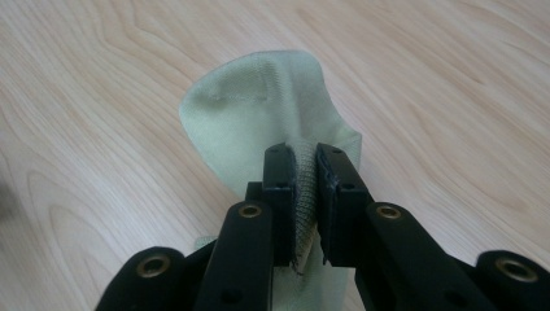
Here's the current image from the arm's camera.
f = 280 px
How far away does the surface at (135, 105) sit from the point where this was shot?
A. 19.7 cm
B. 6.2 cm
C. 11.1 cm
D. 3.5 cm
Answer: A
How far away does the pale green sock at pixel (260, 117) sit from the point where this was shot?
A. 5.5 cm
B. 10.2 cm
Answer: B
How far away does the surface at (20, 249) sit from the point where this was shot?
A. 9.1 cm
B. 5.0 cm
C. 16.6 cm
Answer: C
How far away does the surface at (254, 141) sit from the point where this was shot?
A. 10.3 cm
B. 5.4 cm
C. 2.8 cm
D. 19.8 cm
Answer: A
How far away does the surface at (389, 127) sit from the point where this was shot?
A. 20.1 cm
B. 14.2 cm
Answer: A
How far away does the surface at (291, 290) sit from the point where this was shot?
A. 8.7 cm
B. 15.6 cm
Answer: A
